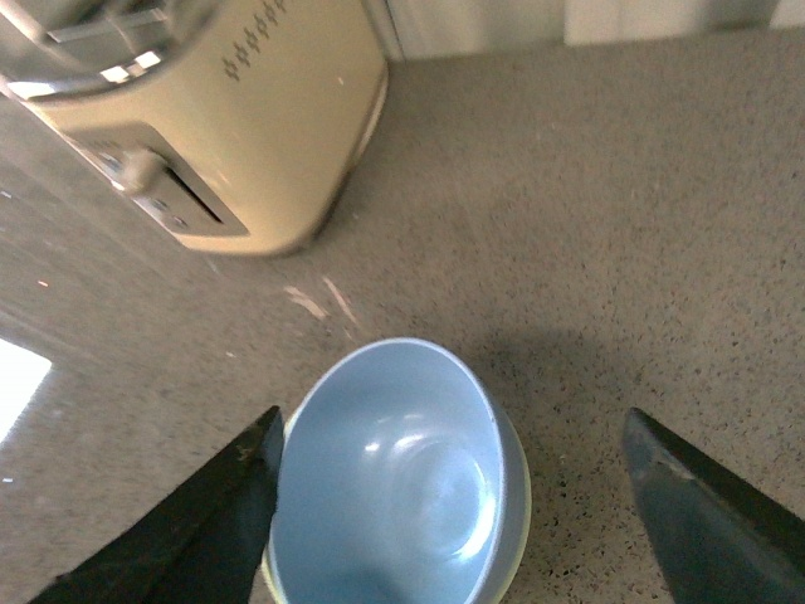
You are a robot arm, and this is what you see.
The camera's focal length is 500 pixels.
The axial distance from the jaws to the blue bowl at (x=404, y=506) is 11.0 centimetres.
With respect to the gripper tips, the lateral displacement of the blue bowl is 0.8 centimetres left.
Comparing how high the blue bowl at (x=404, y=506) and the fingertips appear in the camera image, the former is lower.
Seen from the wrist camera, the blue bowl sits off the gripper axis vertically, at 16.5 centimetres down.
